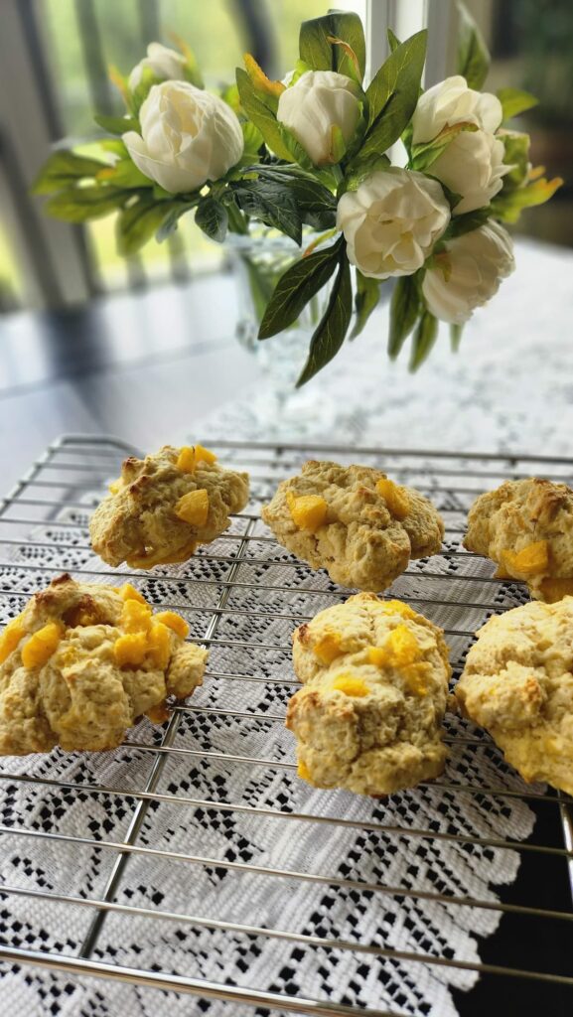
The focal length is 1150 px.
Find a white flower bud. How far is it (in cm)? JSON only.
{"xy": [392, 221], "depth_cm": 62.6}
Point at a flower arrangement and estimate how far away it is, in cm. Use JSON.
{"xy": [324, 178], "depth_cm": 65.1}
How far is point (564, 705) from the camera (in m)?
0.551
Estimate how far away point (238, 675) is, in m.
0.622
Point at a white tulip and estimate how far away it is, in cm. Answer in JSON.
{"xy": [185, 136], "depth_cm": 64.9}
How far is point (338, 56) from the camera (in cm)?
62.2
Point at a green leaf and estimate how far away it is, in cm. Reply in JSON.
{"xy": [331, 324], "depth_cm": 68.0}
